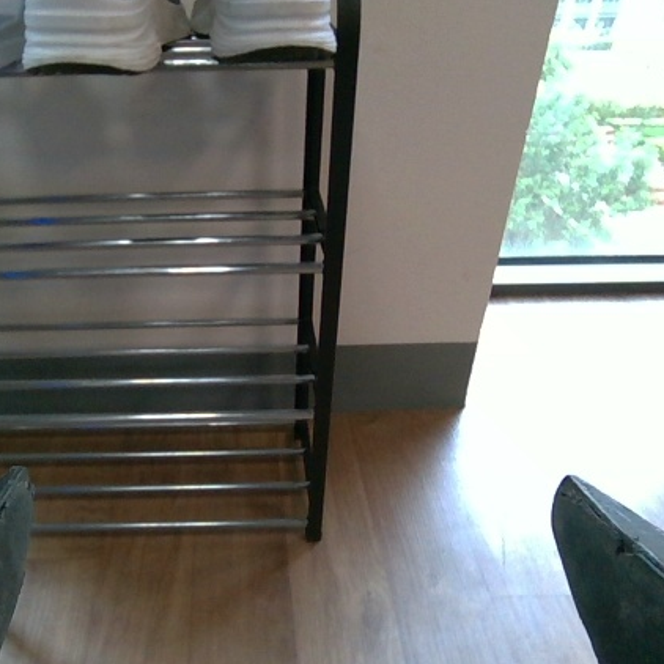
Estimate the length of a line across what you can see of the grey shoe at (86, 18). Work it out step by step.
Actual size ≈ 10.6 cm
Endpoints: (25, 18), (186, 18)
Size in pixels = 186 − 25 = 161 px
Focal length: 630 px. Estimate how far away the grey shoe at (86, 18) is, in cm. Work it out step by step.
Depth = focal length × actual size / size in pixels = 630 × 10.6 / 161 = 41.5 cm
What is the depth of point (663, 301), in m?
1.19
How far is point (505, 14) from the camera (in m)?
0.62
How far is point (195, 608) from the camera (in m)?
0.65
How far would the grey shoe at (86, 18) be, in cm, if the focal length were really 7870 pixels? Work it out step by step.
Depth = focal length × actual size / size in pixels = 7870 × 10.6 / 161 = 518.1 cm
